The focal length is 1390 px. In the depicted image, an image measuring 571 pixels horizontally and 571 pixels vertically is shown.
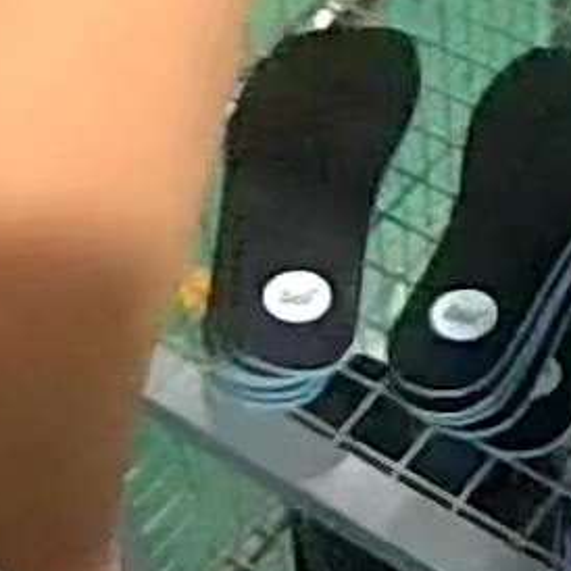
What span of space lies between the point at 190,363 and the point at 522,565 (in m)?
0.169

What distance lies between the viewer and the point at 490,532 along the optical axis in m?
0.556

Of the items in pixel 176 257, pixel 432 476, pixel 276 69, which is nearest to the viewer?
pixel 176 257

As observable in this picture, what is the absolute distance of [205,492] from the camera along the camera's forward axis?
0.957 meters

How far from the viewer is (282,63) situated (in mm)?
689

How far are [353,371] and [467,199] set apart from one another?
0.096 meters

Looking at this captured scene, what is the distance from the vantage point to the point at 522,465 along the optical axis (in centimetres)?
57.3

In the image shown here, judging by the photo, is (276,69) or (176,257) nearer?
(176,257)

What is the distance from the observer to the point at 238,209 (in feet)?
2.171

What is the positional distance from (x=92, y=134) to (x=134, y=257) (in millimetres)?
24

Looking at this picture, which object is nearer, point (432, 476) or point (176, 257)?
point (176, 257)

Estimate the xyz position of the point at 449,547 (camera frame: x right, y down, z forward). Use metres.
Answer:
(0.066, 0.105, 0.553)

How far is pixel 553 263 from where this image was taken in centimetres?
60.4

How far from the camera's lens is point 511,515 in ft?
1.836

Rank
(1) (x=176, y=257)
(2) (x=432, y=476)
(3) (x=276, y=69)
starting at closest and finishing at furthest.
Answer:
(1) (x=176, y=257), (2) (x=432, y=476), (3) (x=276, y=69)

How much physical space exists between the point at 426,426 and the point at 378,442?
21 mm

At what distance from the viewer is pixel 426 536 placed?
0.556m

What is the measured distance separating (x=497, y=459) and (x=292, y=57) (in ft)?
0.771

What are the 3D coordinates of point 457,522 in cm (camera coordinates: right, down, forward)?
(7.0, 9.6, 56.0)

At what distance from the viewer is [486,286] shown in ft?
1.948

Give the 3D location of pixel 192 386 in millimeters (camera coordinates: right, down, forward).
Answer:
(-40, 44, 606)

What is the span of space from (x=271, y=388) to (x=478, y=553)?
0.112m
